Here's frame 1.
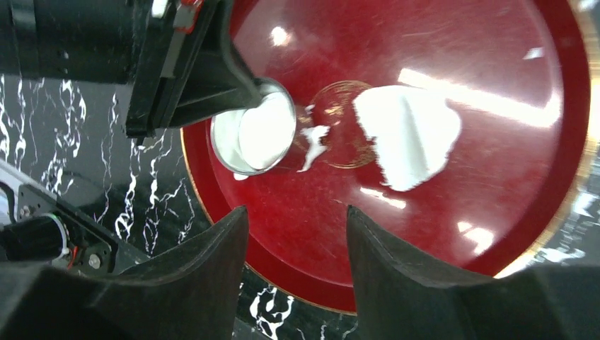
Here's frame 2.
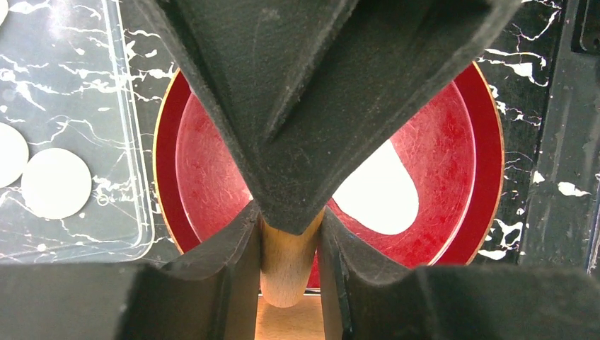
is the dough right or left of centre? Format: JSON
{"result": "left"}
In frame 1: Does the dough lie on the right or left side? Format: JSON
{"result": "right"}
